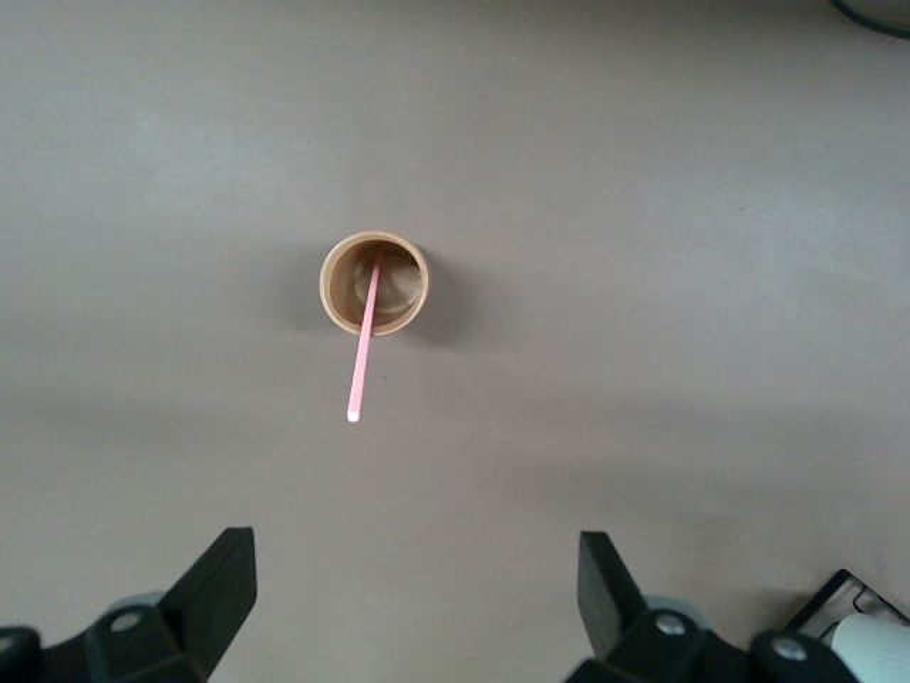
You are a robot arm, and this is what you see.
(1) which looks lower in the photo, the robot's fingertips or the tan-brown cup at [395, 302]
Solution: The robot's fingertips are lower in the photo.
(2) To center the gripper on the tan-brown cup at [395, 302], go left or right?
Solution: Aligning the TCP with the tan-brown cup at [395, 302] requires a shift to the left.
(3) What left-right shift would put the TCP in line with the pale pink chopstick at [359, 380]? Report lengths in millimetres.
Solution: Taken left-right from the claw, the pale pink chopstick at [359, 380] is located 54 mm left.
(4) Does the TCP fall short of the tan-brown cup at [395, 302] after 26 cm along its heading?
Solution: Yes
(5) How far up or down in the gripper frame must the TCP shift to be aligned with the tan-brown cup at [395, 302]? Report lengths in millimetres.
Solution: In the end effector's frame, the vertical correction needed to align with the tan-brown cup at [395, 302] is 56 mm up.
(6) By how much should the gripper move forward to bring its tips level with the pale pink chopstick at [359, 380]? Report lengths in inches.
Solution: To be level with the pale pink chopstick at [359, 380], the gripper must still advance 8 in.
